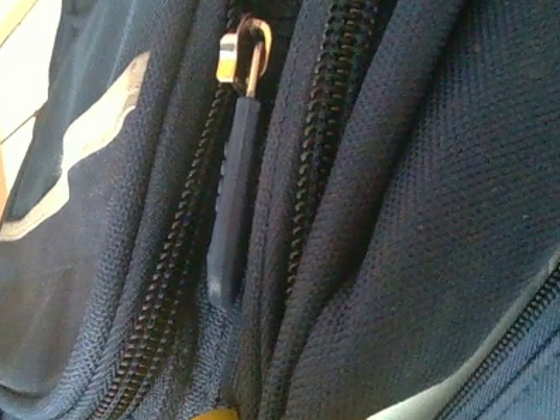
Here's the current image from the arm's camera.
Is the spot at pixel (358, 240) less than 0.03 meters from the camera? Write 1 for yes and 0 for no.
0
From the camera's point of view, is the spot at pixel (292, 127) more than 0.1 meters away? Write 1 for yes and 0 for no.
0
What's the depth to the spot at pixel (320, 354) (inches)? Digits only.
2.7
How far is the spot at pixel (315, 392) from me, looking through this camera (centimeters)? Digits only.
6.7
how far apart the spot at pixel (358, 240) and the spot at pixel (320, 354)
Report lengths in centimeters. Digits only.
1.5
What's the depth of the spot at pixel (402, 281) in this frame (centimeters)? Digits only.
6.8
